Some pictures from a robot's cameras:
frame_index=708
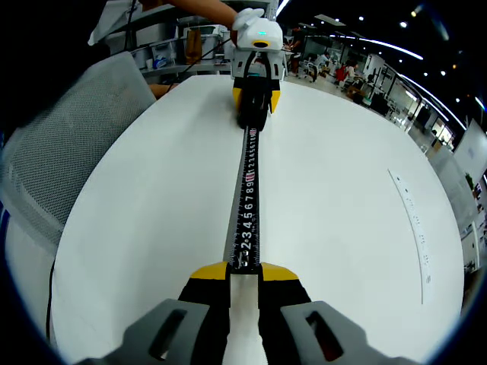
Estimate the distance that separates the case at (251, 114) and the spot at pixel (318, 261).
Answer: roughly 9.1 inches
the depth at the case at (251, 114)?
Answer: roughly 9.5 inches
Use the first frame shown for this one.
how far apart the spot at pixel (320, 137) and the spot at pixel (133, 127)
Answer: roughly 15.2 inches
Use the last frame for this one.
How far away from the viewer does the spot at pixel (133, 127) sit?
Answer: roughly 10.1 inches
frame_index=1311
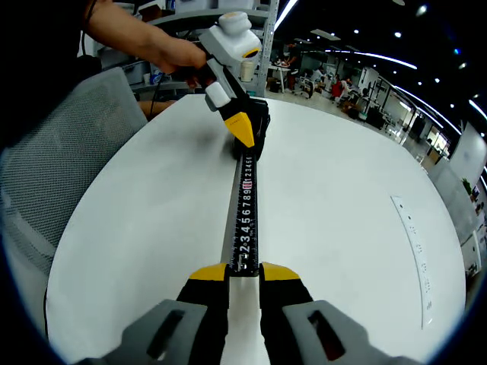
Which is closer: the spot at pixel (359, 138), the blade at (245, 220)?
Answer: the blade at (245, 220)
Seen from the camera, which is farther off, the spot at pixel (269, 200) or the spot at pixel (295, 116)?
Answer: the spot at pixel (295, 116)
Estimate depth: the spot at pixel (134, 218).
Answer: roughly 6.2 inches
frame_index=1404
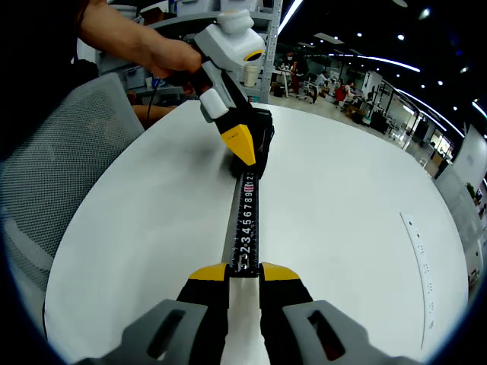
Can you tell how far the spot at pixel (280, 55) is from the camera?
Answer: roughly 131.4 inches
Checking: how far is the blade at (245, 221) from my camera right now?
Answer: roughly 5.9 inches
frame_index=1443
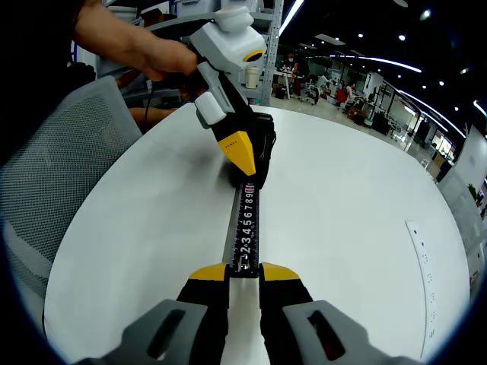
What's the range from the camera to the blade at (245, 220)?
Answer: roughly 6.0 inches
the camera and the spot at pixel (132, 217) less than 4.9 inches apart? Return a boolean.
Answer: false
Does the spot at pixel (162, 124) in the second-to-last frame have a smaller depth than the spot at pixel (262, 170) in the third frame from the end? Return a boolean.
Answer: false
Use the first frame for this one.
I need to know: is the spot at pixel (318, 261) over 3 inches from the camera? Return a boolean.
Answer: true
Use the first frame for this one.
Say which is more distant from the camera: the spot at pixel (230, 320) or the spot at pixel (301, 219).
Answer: the spot at pixel (301, 219)
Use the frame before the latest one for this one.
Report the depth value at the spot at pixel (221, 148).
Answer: roughly 11.0 inches
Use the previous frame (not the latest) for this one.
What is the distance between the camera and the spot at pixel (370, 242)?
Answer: roughly 6.6 inches
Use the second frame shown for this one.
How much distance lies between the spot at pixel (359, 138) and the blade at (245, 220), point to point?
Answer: roughly 20.7 inches
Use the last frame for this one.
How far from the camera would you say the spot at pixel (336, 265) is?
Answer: roughly 5.8 inches
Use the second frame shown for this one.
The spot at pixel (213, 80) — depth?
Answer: roughly 6.8 inches
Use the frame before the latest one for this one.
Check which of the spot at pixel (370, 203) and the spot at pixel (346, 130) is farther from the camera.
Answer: the spot at pixel (346, 130)
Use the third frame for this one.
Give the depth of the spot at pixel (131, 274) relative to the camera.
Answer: roughly 4.4 inches
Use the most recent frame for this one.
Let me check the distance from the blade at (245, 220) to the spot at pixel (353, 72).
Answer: roughly 255.5 inches
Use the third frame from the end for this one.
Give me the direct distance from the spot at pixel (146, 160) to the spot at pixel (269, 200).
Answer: roughly 8.3 inches
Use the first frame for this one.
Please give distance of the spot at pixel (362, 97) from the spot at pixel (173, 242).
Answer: roughly 192.7 inches
